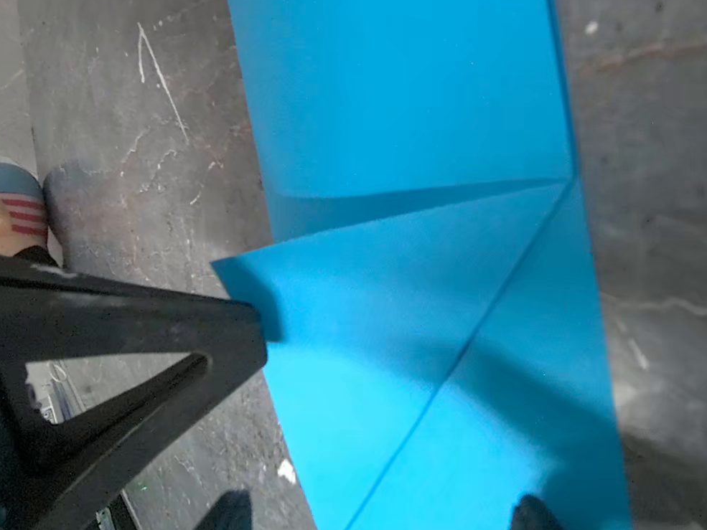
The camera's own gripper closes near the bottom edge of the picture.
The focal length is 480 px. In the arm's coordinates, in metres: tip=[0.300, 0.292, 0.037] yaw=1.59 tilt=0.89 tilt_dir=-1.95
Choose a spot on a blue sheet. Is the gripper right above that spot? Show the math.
Blue sheet: at (425, 297)
Spot straight below the gripper: (453, 463)
Offset right in the image ≈ -0.004 m
Offset up in the image ≈ 0.037 m
Image right, in the arm's axes = (cos(yaw), sin(yaw)) = (cos(1.59), sin(1.59)) = (-0.019, 1.000)
Image up, in the arm's axes = (-sin(yaw), cos(yaw)) = (-1.000, -0.019)
Move = offset right · image right + offset up · image up = -0.004 · (-0.019, 1.000) + 0.037 · (-1.000, -0.019) = (-0.037, -0.005) m
Goal = tip + move = (0.300, 0.292) + (-0.037, -0.005) = (0.263, 0.287) m
Length of the move = √((-0.037)² + (-0.005)²) = 0.037 m
Lined up (within 0.02 m)? 0.037 ≥ 0.02, so no
